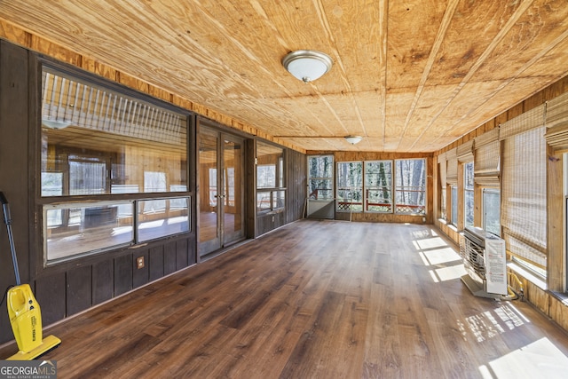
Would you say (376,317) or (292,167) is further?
(292,167)

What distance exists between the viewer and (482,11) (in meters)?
1.40

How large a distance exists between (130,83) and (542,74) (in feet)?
12.8

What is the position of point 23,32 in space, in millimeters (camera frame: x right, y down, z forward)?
(-1968, -1187, 1832)

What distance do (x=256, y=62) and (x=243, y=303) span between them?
90.9 inches

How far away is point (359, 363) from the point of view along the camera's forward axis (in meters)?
1.65

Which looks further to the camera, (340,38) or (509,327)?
(509,327)

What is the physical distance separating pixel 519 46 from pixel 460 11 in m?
0.71

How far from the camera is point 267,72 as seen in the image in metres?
2.31

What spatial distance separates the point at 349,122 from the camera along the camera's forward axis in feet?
13.5

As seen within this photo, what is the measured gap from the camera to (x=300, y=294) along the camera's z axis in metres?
2.70

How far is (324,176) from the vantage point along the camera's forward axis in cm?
848

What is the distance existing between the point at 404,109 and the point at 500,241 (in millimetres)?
1880

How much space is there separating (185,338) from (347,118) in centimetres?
349

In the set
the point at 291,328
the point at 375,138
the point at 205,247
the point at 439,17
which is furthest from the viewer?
the point at 375,138

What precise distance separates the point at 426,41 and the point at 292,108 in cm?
196

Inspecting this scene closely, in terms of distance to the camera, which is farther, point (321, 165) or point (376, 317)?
point (321, 165)

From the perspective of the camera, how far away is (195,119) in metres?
3.55

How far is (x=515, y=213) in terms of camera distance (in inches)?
111

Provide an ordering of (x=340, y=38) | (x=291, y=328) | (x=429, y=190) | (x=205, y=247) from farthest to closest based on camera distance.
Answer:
(x=429, y=190)
(x=205, y=247)
(x=291, y=328)
(x=340, y=38)

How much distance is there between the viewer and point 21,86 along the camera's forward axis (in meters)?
1.85

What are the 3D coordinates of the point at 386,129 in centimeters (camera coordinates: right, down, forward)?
(188, -110, 444)

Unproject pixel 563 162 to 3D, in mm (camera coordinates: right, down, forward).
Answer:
(2482, -237, 2156)
